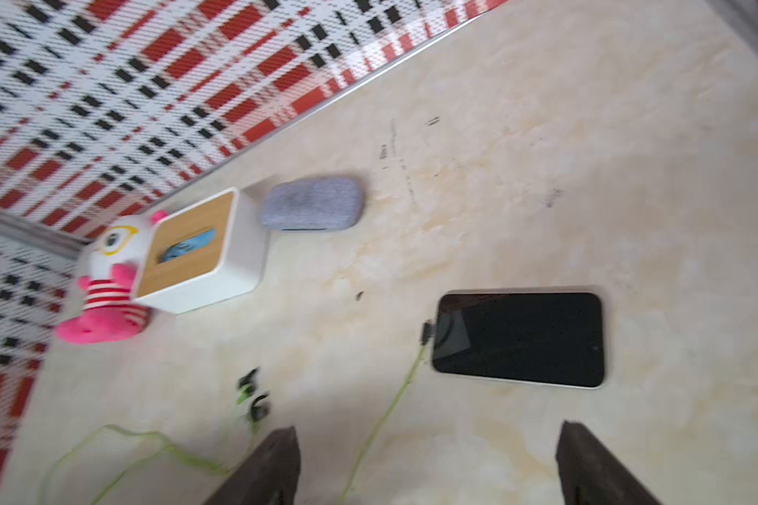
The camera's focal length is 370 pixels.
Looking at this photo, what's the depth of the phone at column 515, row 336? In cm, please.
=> Around 31.3 centimeters
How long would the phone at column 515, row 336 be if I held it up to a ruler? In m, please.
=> Around 0.142 meters
